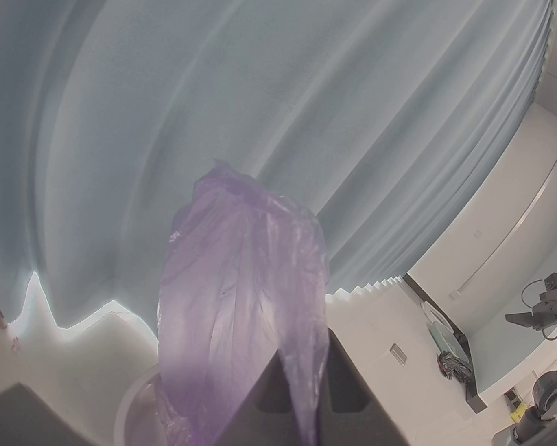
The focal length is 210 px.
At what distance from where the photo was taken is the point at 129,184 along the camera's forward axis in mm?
256

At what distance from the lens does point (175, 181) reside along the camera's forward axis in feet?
0.829

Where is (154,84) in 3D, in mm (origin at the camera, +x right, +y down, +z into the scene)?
(-142, -152, 192)

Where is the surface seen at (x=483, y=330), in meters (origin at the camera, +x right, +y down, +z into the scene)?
(1.999, 1.096, 1.363)

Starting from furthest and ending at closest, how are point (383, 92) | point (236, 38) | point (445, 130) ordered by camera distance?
point (445, 130)
point (383, 92)
point (236, 38)

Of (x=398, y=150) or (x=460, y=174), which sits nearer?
(x=398, y=150)

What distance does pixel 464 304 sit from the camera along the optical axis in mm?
1606

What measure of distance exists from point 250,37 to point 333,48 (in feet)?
0.313

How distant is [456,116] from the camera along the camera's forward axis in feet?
1.554

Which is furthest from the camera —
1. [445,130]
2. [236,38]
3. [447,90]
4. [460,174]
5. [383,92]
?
[460,174]

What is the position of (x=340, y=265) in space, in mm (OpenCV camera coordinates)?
(222, 154, 731)

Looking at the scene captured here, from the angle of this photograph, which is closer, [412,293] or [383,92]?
[383,92]

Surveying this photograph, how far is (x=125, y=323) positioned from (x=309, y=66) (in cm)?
56.7

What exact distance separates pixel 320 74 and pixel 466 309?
2.589m

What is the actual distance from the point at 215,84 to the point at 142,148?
4.79 inches

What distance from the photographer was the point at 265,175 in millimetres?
382

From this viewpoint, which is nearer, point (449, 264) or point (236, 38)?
point (236, 38)

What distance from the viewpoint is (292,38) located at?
0.185 m

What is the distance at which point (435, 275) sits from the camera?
71.90 inches

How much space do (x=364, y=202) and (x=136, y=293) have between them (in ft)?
1.725

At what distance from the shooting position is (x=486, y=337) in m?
1.205

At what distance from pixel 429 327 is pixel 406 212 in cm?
133.5

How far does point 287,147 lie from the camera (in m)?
0.348
